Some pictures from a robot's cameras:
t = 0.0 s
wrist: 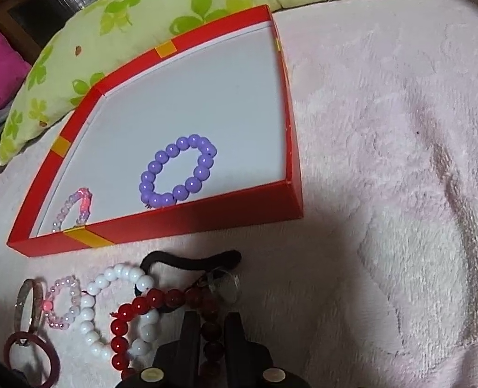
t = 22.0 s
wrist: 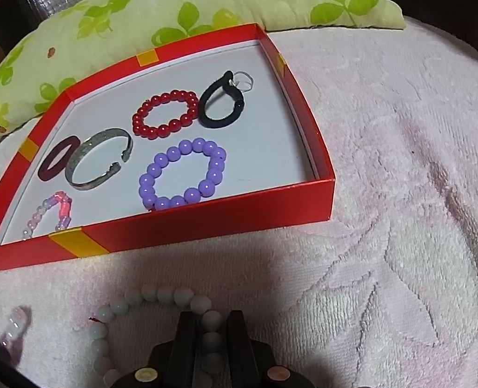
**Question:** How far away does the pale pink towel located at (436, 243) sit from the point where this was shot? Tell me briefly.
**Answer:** Looks like 12.2 cm.

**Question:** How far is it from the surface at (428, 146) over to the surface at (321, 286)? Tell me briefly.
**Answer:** Straight line: 13.6 cm.

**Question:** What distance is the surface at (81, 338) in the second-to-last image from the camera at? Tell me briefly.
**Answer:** Depth: 14.8 cm.

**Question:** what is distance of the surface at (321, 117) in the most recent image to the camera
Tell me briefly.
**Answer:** Roughly 20.5 cm from the viewpoint.

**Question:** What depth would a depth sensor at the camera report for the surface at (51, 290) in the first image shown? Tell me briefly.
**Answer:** About 18.6 cm.

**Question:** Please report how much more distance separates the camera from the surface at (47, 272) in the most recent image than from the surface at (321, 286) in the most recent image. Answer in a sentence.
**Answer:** Depth difference is 3.4 cm.

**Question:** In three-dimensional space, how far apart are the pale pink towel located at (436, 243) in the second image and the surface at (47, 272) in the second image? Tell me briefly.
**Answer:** Estimated: 23.5 cm.

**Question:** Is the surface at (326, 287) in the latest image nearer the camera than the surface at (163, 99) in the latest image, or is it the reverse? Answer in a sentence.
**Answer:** The surface at (326, 287) in the latest image is closest.

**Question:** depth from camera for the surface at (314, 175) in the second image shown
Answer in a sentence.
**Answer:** That's 16.0 cm.

